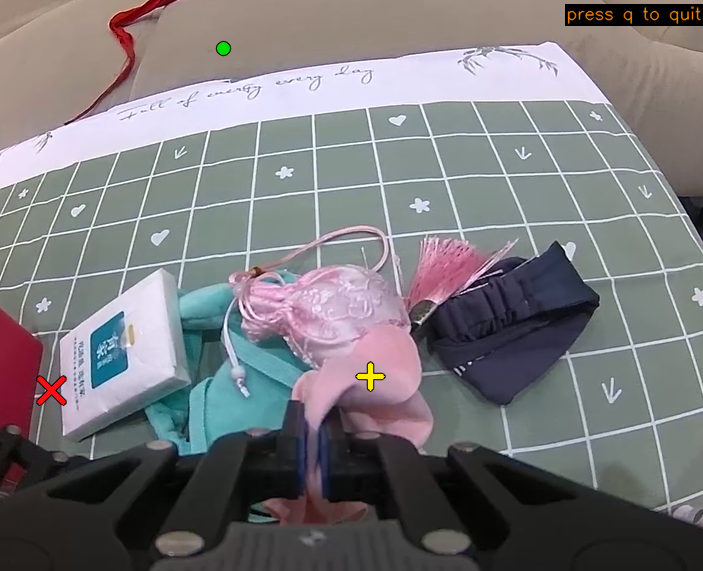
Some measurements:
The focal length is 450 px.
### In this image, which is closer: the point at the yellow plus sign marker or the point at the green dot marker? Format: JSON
{"answer": "point at the yellow plus sign marker"}

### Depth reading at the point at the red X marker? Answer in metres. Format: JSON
{"answer_m": 0.246}

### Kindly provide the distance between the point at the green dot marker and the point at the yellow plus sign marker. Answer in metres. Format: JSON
{"answer_m": 0.490}

